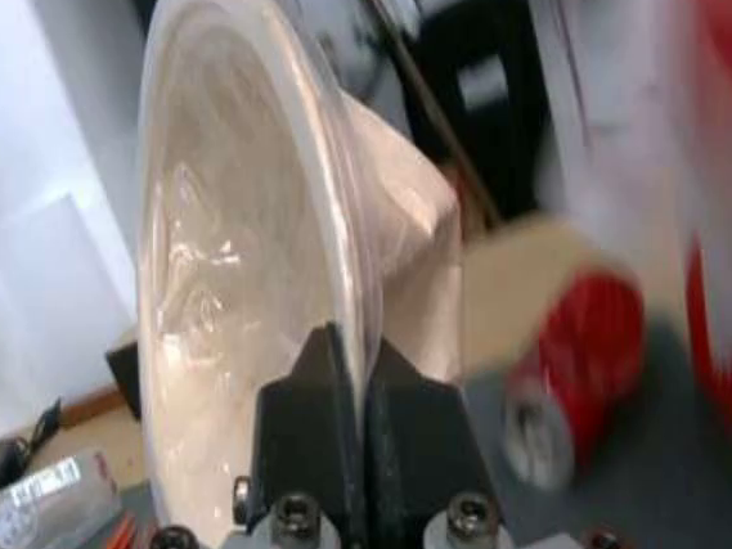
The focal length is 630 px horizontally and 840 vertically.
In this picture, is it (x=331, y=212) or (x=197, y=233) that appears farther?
(x=197, y=233)

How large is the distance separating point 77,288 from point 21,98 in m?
0.195

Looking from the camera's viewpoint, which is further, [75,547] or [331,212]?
[75,547]

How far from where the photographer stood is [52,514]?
1.723ft

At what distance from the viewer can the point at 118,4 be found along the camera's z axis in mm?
986

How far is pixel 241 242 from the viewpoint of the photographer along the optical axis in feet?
0.717

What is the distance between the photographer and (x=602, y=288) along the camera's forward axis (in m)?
0.428

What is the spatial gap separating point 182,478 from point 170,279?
0.057 m

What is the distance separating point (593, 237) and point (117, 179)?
633 millimetres

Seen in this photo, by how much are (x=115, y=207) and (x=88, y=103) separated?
0.116m

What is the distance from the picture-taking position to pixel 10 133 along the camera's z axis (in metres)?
0.782

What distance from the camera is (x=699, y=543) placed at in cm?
30.4

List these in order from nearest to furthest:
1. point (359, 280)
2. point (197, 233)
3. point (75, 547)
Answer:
point (359, 280) < point (197, 233) < point (75, 547)

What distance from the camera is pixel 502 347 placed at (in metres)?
0.509

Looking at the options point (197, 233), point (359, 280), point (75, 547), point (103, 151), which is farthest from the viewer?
point (103, 151)

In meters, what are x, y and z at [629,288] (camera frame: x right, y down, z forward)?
(0.170, 0.008, 0.429)

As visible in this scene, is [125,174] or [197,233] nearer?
[197,233]

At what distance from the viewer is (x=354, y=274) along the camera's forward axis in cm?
13.8

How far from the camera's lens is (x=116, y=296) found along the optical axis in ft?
2.676

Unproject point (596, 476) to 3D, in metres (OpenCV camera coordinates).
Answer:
(0.129, 0.087, 0.363)

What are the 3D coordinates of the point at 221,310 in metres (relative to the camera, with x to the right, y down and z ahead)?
(-0.054, 0.010, 0.228)

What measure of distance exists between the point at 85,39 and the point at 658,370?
2.665ft

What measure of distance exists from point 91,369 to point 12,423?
0.736 feet
